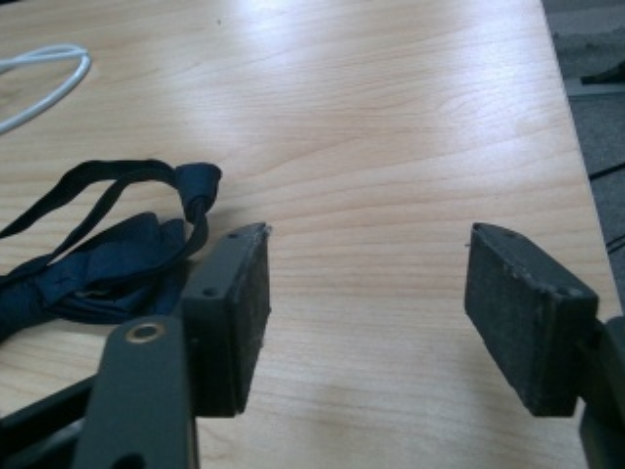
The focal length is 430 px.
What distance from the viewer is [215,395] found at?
75 millimetres

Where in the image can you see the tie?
(69, 264)

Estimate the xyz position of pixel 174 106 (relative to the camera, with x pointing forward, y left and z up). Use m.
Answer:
(0.261, 0.083, 0.077)

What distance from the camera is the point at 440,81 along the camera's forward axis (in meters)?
0.206

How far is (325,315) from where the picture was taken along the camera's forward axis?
140 mm

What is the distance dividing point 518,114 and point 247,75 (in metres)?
0.161

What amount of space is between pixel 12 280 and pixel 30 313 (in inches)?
0.55

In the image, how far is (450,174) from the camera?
16.4 centimetres

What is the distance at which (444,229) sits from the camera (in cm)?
14.8

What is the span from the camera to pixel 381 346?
12.8 centimetres

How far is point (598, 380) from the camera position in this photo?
64mm

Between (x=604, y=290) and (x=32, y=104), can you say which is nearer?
(x=604, y=290)

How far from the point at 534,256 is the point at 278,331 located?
0.086m

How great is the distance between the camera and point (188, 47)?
312 millimetres

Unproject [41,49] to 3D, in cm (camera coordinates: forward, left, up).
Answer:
(38.5, 23.8, 16.3)

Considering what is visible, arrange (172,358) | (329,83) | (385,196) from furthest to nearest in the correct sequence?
1. (329,83)
2. (385,196)
3. (172,358)

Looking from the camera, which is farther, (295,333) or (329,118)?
(329,118)

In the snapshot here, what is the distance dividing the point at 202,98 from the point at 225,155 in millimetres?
66
